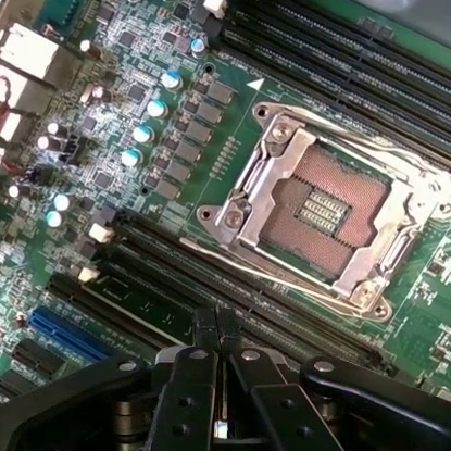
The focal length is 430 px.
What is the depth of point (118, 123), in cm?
21.1
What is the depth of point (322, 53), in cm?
19.5
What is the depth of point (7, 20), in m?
0.184
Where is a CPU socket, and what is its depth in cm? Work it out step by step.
Position in the image: (325, 210)
Endpoints: (246, 167), (407, 253)
Apparent span = √((407 - 246)² + (253 - 167)²) = 183 px
Actual span ≈ 8.2 cm
Distance = focal length × actual span / apparent span = 430 × 8.2 / 183 = 19.3 cm
